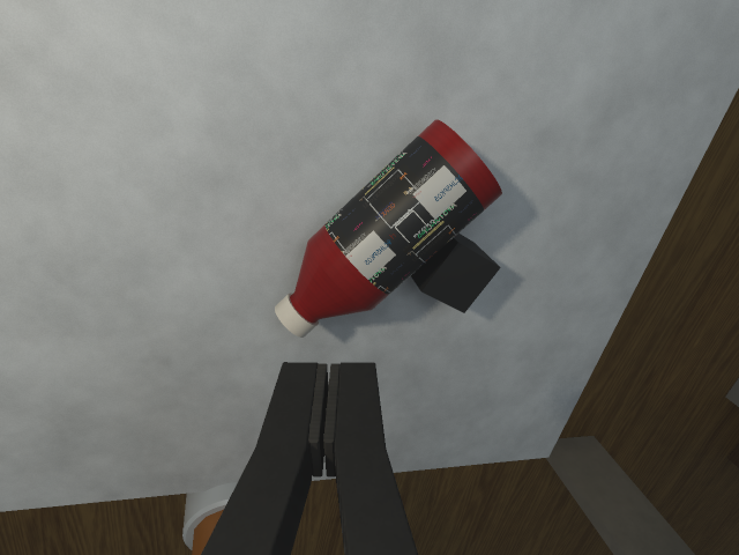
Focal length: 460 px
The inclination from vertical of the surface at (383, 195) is 27 deg.
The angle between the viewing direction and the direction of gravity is 33 deg.
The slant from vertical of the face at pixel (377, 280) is 85 deg.
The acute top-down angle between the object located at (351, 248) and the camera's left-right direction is 41 deg.
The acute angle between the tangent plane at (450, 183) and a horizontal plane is 22 deg.
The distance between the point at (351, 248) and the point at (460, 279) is 9.3 centimeters.
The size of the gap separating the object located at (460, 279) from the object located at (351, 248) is 0.5 centimeters.
